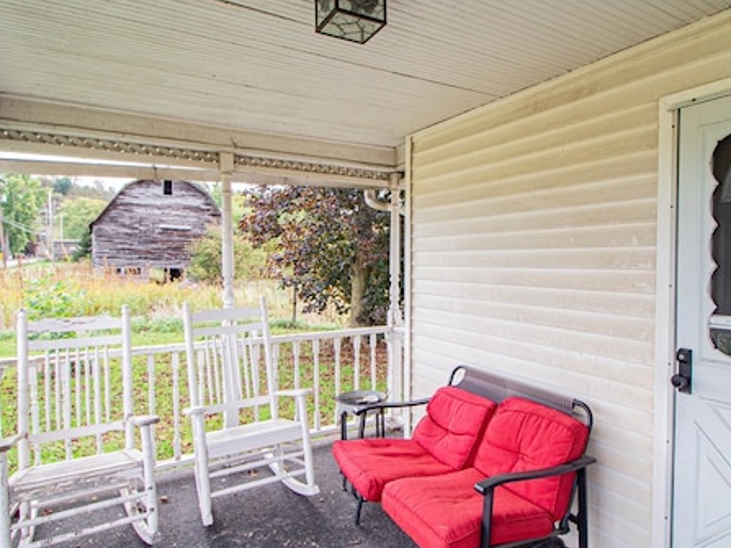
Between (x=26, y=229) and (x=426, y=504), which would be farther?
(x=26, y=229)

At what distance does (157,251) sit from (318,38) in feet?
26.7

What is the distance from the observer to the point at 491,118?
3.33 m

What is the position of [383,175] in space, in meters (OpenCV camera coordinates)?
(0.20, -0.95, 4.82)

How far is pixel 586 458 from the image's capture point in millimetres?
2278

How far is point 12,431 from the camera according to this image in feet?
16.7

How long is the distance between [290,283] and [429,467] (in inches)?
192

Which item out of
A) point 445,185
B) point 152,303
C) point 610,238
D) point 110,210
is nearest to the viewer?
point 610,238

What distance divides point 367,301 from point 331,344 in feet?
5.27

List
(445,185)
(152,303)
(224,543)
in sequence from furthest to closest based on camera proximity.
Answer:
(152,303), (445,185), (224,543)

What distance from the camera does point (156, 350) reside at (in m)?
3.87

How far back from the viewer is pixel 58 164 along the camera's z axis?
13.4 ft

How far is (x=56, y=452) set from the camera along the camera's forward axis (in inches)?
187

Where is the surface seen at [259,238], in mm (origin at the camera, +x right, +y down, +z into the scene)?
(-1453, -497, 7153)

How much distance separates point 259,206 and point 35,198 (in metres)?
11.8

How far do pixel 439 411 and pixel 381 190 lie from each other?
3095mm

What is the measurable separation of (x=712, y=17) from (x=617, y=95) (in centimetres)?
52

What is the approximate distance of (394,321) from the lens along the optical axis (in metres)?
4.76

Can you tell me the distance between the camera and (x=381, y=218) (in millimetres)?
6822

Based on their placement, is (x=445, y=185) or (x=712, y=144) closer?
(x=712, y=144)

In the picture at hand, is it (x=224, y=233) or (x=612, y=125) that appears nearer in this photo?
(x=612, y=125)

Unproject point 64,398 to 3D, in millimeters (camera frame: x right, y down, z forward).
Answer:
(-1823, 771, 3239)

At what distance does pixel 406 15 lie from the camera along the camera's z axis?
212cm
